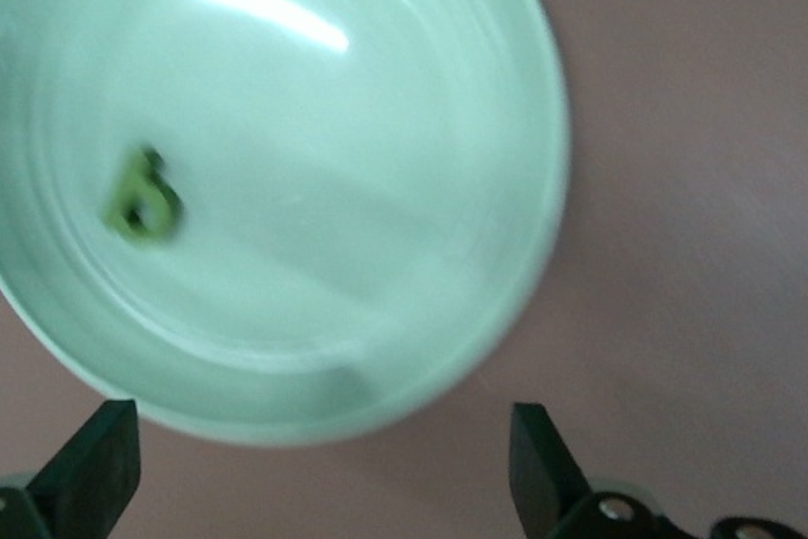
Along where the gripper points, the separation between its tips and the green plate near <375, 44> is 5.2 cm.
The left/right gap between the gripper fingers and the green plate near <375, 44> measures 1.4 cm right.
